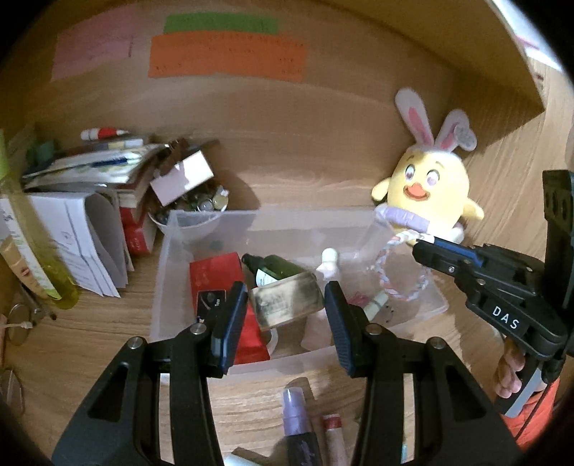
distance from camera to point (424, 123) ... 29.4 centimetres
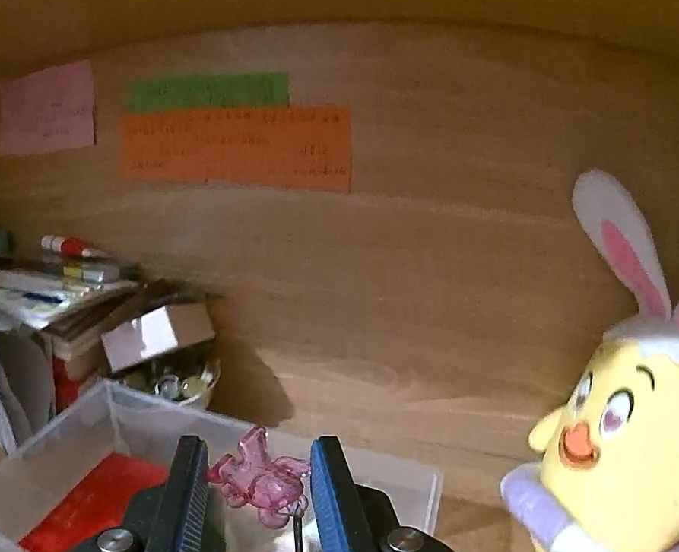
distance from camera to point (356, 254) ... 36.8 centimetres
